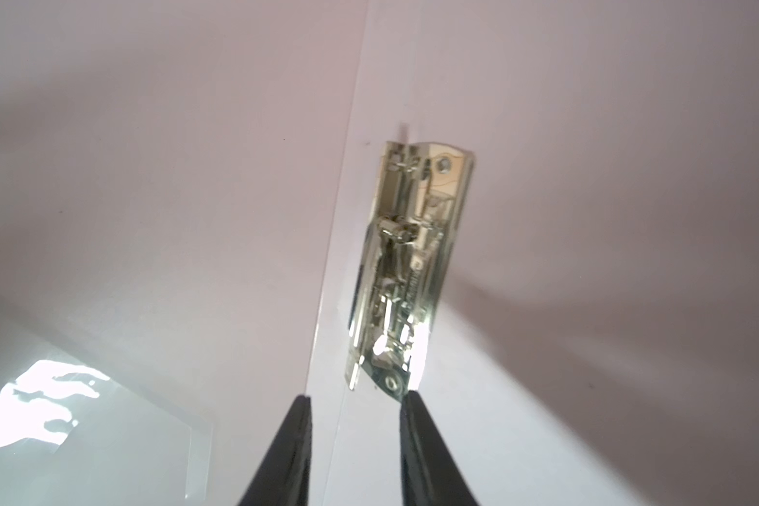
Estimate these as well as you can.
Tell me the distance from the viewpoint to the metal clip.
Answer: 11.9 centimeters
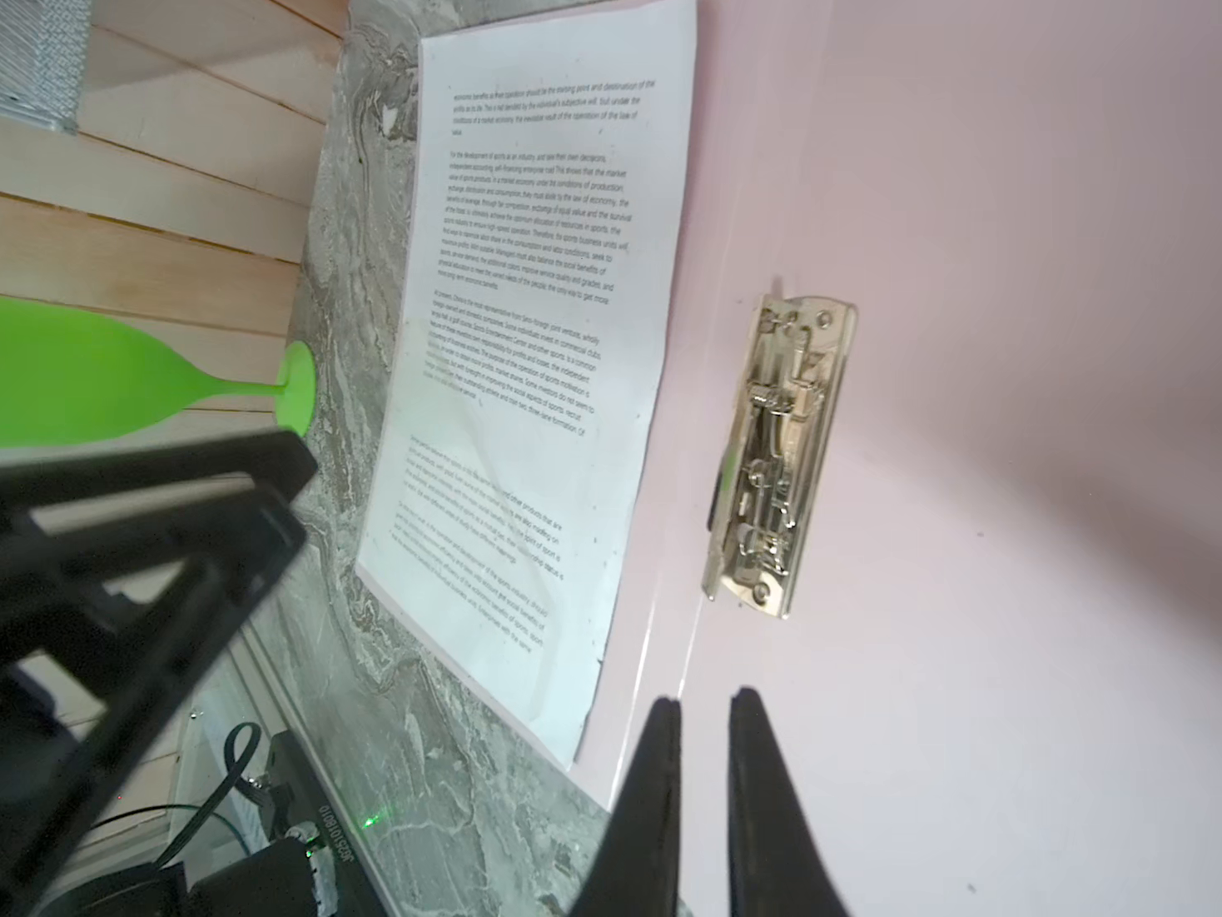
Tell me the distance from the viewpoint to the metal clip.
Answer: 18.5 centimeters
